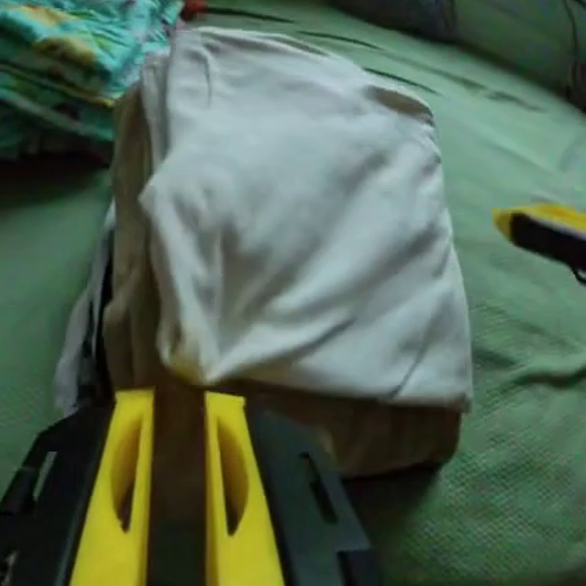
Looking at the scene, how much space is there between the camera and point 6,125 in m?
0.438

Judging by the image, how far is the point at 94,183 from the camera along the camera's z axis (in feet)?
1.628

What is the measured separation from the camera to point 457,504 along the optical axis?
1.338 ft

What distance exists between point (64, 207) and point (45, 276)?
0.119 meters

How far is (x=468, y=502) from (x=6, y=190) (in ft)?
2.436

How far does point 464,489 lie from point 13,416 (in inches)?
20.26

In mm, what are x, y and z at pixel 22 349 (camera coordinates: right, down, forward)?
(-274, 44, 332)

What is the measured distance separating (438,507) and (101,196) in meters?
0.572

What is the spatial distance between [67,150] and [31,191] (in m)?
0.081

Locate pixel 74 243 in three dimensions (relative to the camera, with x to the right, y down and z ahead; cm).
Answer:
(-25.5, -7.4, 42.7)

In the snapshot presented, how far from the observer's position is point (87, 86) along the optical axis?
0.442 metres

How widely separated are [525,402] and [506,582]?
0.781ft

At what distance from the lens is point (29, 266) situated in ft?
1.294

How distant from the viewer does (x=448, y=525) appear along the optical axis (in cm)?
39.4

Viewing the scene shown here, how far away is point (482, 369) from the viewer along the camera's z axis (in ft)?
1.670

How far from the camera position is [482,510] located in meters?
0.411

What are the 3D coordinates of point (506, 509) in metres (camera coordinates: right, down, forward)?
(0.289, 0.241, 0.418)

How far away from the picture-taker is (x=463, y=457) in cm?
43.8
